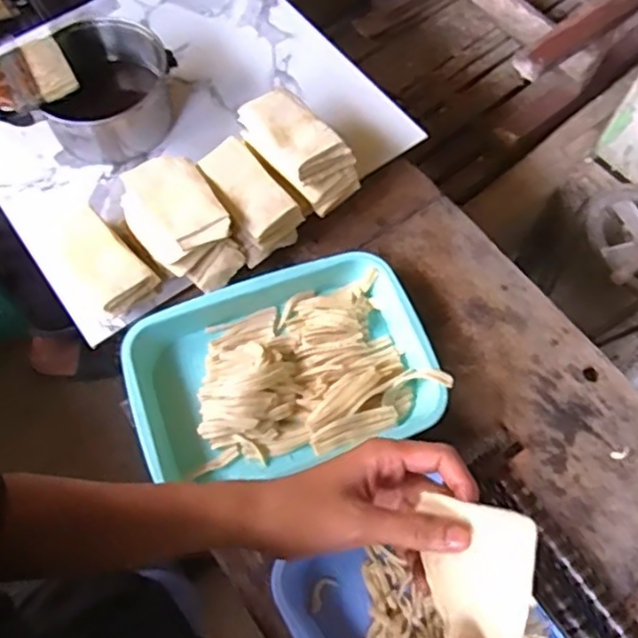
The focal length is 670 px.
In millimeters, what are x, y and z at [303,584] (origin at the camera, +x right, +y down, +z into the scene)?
(-15, 257, 650)

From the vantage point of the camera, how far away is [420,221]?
0.83 m

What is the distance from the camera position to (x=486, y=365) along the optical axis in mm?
748

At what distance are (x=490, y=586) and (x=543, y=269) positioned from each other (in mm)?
919

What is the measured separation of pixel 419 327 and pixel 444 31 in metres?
0.96

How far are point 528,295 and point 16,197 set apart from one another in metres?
0.64

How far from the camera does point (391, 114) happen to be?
0.88m

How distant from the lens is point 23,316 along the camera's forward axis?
1459 mm

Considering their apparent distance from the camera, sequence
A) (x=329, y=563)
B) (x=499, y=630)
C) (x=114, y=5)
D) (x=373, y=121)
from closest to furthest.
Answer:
(x=499, y=630)
(x=329, y=563)
(x=373, y=121)
(x=114, y=5)

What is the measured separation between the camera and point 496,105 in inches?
55.17

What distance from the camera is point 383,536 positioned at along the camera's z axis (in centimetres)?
37.5

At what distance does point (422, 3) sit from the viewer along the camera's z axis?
1458 mm

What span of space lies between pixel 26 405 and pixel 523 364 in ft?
4.08

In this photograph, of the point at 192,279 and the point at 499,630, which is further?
the point at 192,279

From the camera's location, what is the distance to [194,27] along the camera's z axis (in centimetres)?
96.3

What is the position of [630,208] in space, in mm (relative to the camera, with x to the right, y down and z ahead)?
(441, -157, 959)

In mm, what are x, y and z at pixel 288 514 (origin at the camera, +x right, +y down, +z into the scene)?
(-18, 113, 390)

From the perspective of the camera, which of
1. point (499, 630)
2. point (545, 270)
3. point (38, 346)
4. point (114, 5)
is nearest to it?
point (499, 630)

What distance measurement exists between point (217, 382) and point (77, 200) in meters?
0.30

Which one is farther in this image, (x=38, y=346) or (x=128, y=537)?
(x=38, y=346)

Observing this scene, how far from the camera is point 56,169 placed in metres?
0.85

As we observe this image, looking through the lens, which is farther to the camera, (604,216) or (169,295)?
(604,216)

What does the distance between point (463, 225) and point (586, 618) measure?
50.6cm
